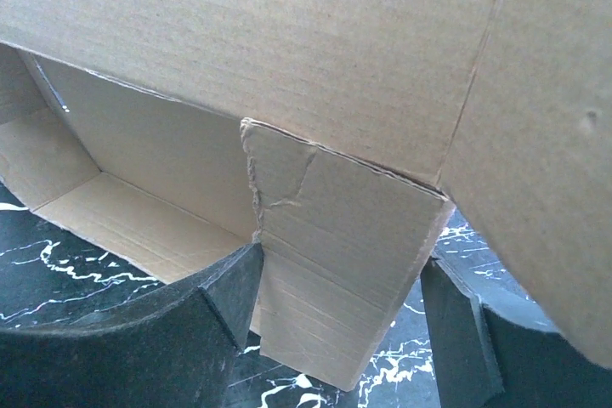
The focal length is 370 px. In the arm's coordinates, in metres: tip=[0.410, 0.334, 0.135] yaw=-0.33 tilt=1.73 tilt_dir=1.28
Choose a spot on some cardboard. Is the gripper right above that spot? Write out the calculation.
Cardboard: at (533, 104)
Going straight down, the gripper lands at: (300, 376)
Gap right in the image ≈ 0.013 m
Gap up in the image ≈ -0.048 m (as if seen from straight overhead; perspective puts the point's pixel above the landing spot)
Image right, in the arm's axes = (cos(yaw), sin(yaw)) = (cos(-0.33), sin(-0.33)) = (0.946, -0.324)
Image up, in the arm's axes = (-sin(yaw), cos(yaw)) = (0.324, 0.946)
Move = gap right × image right + gap up × image up = 0.013 × (0.946, -0.324) + (-0.048) × (0.324, 0.946) = (-0.003, -0.050) m
Goal = tip + move = (0.410, 0.334) + (-0.003, -0.050) = (0.407, 0.284) m
Distance to move = √((-0.003)² + (-0.050)²) = 0.050 m
Lined up (within 0.02 m)? 0.050 ≥ 0.02, so no
